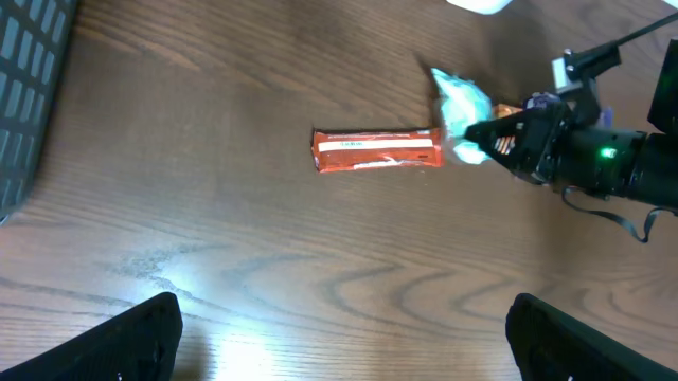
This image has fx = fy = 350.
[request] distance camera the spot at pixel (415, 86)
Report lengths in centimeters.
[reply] Approx. 46 centimeters
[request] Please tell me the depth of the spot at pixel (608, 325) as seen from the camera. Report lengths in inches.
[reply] Approx. 23 inches
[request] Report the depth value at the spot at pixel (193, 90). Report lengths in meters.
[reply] Approx. 0.37 meters
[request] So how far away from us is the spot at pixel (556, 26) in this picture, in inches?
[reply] Approx. 21 inches
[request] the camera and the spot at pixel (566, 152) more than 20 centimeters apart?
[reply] Yes
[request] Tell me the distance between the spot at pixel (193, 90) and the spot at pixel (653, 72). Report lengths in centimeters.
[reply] Approx. 76 centimeters
